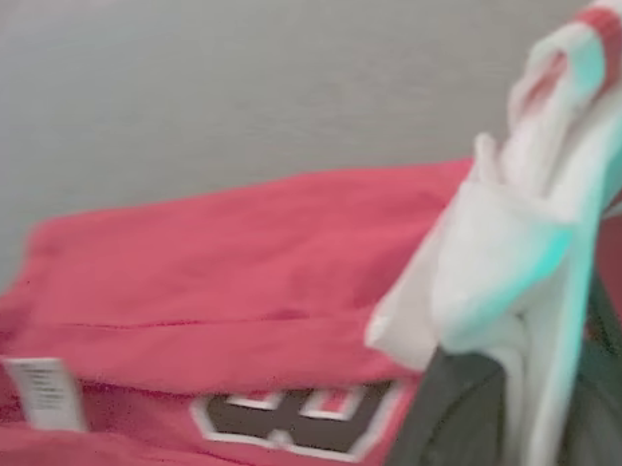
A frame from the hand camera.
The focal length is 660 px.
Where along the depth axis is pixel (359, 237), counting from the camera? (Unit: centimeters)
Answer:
24.8 cm
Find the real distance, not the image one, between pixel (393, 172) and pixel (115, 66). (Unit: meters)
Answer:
0.293 m
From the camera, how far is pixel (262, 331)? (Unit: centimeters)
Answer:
25.6 cm
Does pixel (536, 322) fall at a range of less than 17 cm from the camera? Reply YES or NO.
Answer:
YES
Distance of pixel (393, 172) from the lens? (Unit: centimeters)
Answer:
26.4 cm
